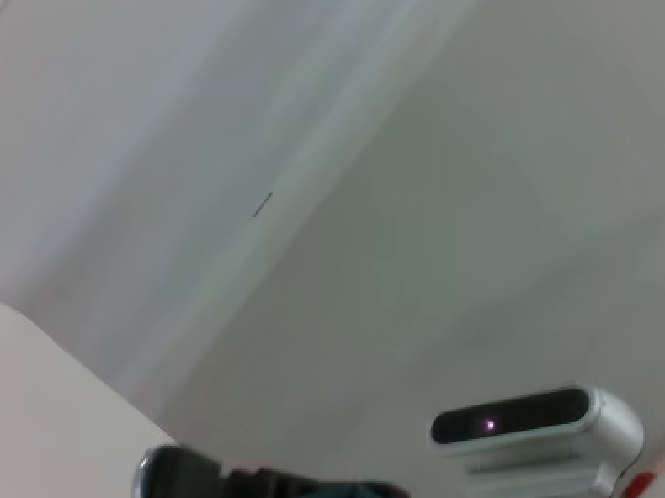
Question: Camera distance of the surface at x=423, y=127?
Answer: Around 159.2cm.

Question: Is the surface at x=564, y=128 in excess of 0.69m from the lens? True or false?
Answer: true

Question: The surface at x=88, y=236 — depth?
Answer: It's 86.1cm away.

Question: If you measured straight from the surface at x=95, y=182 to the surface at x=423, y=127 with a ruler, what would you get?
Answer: They're about 87.0cm apart.

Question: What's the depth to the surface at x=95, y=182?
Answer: Close to 79.6cm.

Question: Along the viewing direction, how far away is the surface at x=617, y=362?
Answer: Somewhere near 160.2cm.

